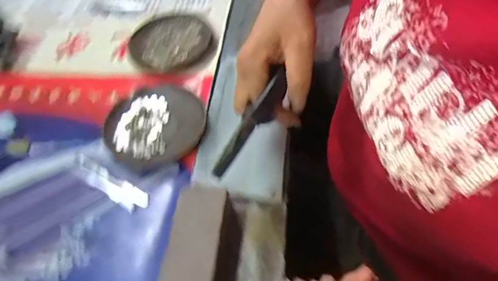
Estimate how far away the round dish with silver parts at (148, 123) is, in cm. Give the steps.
Opposite edges: (103, 128), (205, 128)
Physical size parallel to the image plane ≈ 11.6 cm
Size in pixels = 205 − 103 = 102 px
Focal length ≈ 360 px
Distance from the camera = focal length × physical size / size in pixels = 360 × 11.6 / 102 = 40.9 cm
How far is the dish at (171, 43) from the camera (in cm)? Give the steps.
Opposite edges: (130, 56), (212, 31)
Physical size parallel to the image plane ≈ 11.7 cm
Size in pixels = √((212 − 130)² + (56 − 31)²) = 86 px
Distance from the camera = focal length × physical size / size in pixels = 360 × 11.7 / 86 = 49.0 cm
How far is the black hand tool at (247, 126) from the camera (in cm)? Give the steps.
Opposite edges: (285, 76), (213, 175)
Physical size parallel to the image plane ≈ 10.5 cm
Size in pixels = √((285 − 213)² + (175 − 76)²) = 122 px
Distance from the camera = focal length × physical size / size in pixels = 360 × 10.5 / 122 = 31.0 cm
